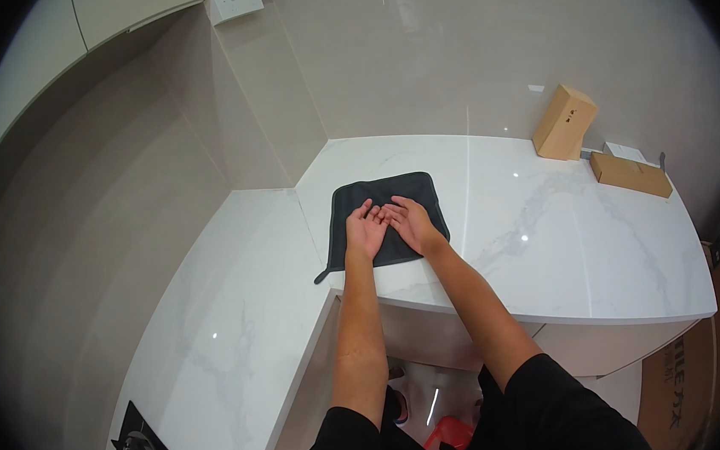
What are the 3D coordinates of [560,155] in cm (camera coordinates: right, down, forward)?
(58.6, -21.2, 58.7)

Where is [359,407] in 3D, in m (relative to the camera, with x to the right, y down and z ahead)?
(-0.002, 0.211, 0.251)

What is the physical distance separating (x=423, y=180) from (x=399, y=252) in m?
0.236

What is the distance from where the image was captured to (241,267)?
0.642m

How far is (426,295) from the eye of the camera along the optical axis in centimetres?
47.2

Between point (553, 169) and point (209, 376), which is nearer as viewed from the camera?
point (209, 376)

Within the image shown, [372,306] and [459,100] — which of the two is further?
[459,100]

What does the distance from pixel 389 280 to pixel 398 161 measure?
15.46 inches

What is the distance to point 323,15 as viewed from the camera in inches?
28.65

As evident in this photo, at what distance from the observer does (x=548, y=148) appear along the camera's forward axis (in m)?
0.592

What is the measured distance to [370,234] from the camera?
1.816ft

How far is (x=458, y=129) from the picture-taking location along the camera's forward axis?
0.789 m

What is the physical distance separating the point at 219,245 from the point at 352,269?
482 mm

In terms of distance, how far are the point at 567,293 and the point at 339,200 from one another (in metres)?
0.592

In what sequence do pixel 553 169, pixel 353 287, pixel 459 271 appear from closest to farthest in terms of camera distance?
pixel 459 271 → pixel 353 287 → pixel 553 169

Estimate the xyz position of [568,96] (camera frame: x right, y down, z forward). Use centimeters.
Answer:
(53.7, -34.0, 45.8)

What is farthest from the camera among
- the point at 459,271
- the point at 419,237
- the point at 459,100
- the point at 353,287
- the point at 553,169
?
the point at 459,100

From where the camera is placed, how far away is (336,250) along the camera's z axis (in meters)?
0.600

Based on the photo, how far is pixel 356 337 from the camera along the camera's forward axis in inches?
13.53

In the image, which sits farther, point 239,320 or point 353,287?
point 239,320

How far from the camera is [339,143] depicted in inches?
36.41

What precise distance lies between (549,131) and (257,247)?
877mm

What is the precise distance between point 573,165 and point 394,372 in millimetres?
1052
